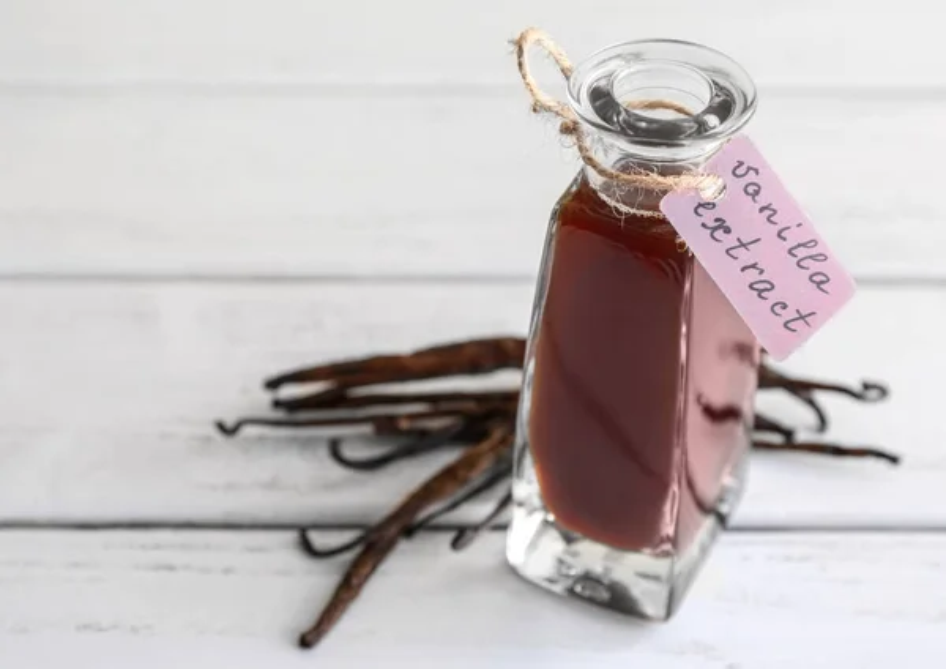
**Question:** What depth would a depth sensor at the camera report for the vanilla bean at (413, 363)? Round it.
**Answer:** approximately 46cm

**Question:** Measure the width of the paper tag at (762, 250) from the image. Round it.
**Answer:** approximately 2cm

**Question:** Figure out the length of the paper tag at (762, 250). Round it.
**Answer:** approximately 4cm

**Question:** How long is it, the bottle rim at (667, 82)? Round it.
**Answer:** approximately 4cm

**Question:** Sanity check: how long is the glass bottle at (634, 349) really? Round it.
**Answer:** approximately 12cm

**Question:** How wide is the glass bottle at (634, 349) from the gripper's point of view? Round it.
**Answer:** approximately 5cm

